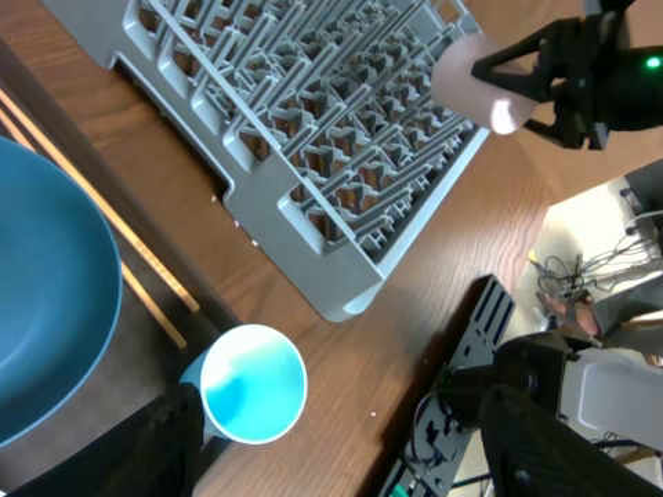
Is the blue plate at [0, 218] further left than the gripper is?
Yes.

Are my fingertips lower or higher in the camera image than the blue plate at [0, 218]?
Lower.

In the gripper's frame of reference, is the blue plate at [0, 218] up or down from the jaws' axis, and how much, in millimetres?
Down by 44mm.

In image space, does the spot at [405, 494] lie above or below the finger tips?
Below.

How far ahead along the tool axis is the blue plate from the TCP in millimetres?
213mm.

